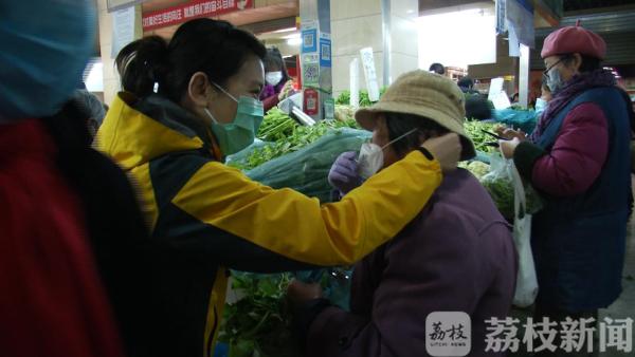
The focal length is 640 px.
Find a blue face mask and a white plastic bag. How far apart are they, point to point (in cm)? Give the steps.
Blue face mask: pixel (239, 125), depth ≈ 137.2 cm
White plastic bag: pixel (523, 245), depth ≈ 178.6 cm
Gap across the image ≈ 80.5 cm
Depth gap = 178.6 - 137.2 = 41.4 cm
Total distance = sqrt(gap across the image^2 + depth gap^2) = sqrt(80.5^2 + 41.4^2) = 90.5 cm
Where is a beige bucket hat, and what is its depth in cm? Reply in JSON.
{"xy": [423, 104], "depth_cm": 131.4}
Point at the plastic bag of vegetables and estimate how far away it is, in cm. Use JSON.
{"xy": [310, 164], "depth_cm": 159.8}
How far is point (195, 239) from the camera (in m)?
1.070
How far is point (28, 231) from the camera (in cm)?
80.8
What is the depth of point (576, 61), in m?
1.997
